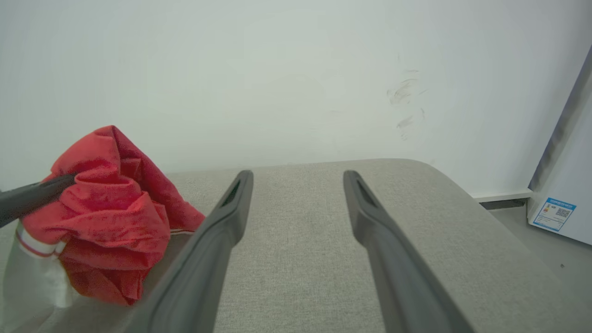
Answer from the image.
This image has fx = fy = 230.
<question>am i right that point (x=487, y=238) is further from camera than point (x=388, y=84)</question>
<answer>no</answer>
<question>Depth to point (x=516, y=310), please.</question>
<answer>Depth: 21.6 cm.</answer>
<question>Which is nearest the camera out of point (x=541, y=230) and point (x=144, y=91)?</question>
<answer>Point (x=144, y=91) is nearer.</answer>
